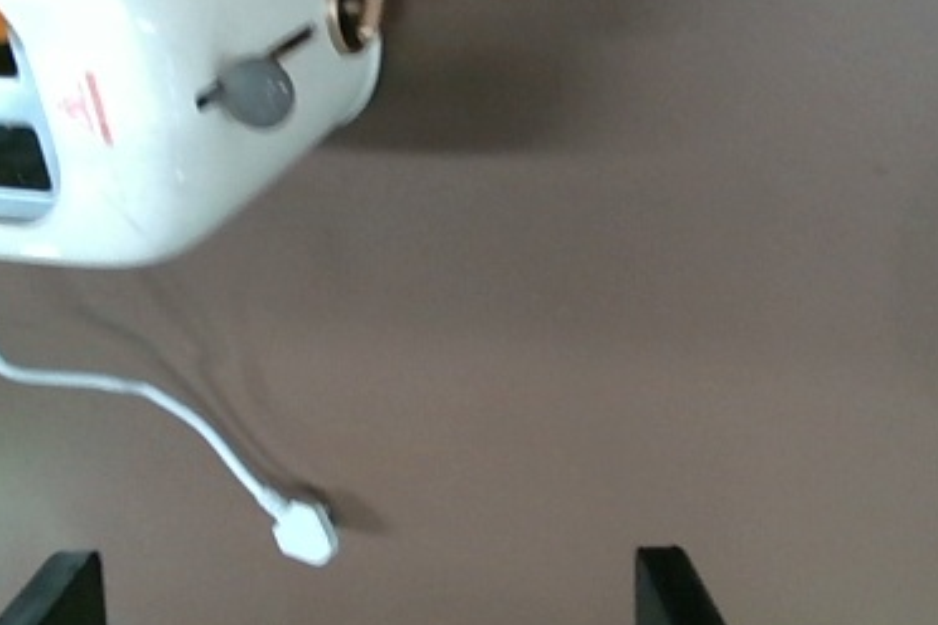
1. please estimate depth for the grey button
[inches]
11.7 inches
2. Hey, is the copper-ringed dial within 25 inches of your fingertips right now?
yes
3. How far is it, along the gripper's heading, from the fingertips to the toaster, in inches?
5.7 inches
4. How far do I shift left or right to line up with the toaster, in inches?
4.2 inches left
